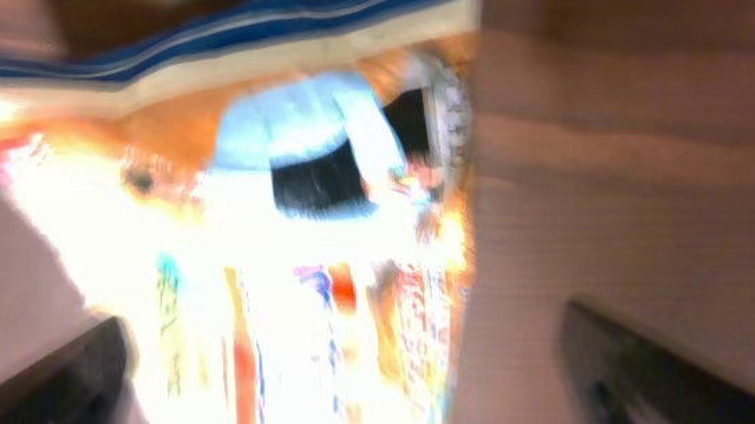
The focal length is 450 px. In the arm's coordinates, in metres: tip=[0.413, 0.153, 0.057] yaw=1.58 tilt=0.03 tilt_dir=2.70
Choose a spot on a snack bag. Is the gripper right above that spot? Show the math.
Snack bag: pixel (230, 162)
Going straight down, the gripper lands at: (330, 208)
Error right in the image ≈ -0.027 m
Error up in the image ≈ 0.027 m
Image right, in the arm's axes = (cos(yaw), sin(yaw)) = (cos(1.58), sin(1.58)) = (-0.009, 1.000)
Image up, in the arm's axes = (-sin(yaw), cos(yaw)) = (-1.000, -0.009)
Move = error right × image right + error up × image up = -0.027 × (-0.009, 1.000) + 0.027 × (-1.000, -0.009) = (-0.027, -0.027) m
Goal = tip + move = (0.413, 0.153) + (-0.027, -0.027) = (0.386, 0.126) m
Length of the move = √((-0.027)² + (-0.027)²) = 0.038 m
Lined up (within 0.02 m)? 0.038 ≥ 0.02, so no
